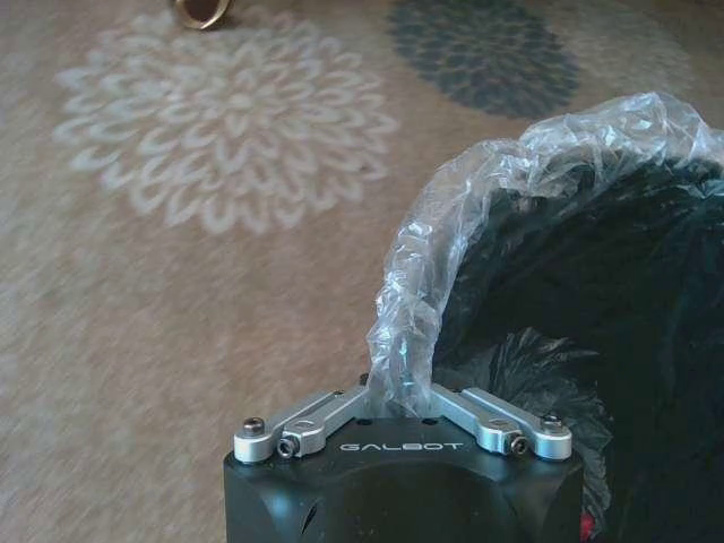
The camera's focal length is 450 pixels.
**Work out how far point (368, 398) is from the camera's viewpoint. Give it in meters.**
0.168

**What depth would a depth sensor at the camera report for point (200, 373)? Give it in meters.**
0.448

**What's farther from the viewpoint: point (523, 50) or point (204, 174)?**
point (523, 50)

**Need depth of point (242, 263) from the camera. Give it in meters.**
0.514

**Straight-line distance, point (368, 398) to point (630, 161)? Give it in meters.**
0.146

